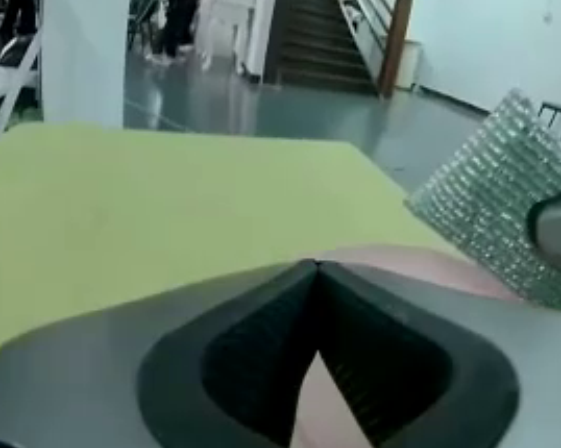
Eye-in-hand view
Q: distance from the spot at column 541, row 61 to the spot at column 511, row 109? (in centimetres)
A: 362.1cm
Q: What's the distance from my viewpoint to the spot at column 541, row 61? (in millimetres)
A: 2255mm
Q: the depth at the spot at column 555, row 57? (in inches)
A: 82.7in
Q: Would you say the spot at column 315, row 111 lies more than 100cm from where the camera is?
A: yes
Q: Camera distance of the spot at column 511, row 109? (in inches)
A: 4.2in
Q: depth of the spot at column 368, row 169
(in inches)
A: 20.6in
